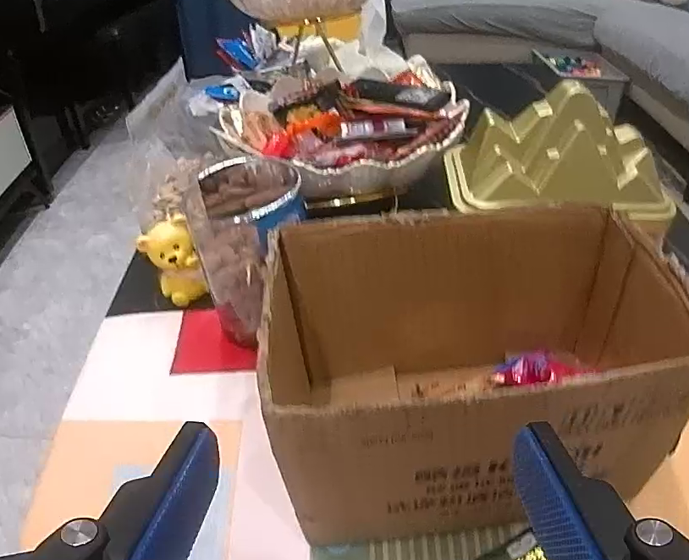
I need to know which of the surface at (x=154, y=516) and the surface at (x=84, y=135) is farther from the camera. The surface at (x=84, y=135).
Which sits in front relative to the camera, the surface at (x=227, y=19) or the surface at (x=140, y=557)? The surface at (x=140, y=557) is in front.
Distance of the surface at (x=334, y=496) from the lens? A rough figure will do. 26 centimetres from the camera.
What's the depth of the surface at (x=621, y=20) in this frame? A rough figure will do. Around 144 centimetres.
I want to know how far the surface at (x=621, y=20) is from the surface at (x=334, y=496). A rough figure will do. Just about 181 centimetres.
From the camera's point of view, is the surface at (x=296, y=133) more than 20 centimetres away? yes
